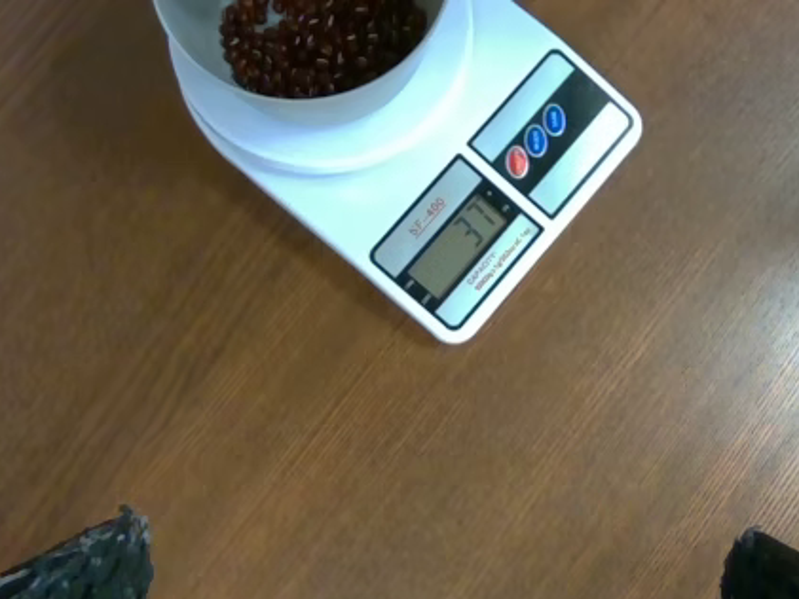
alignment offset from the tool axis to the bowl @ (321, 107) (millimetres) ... left: 49, up: 49
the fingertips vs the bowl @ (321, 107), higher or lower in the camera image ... lower
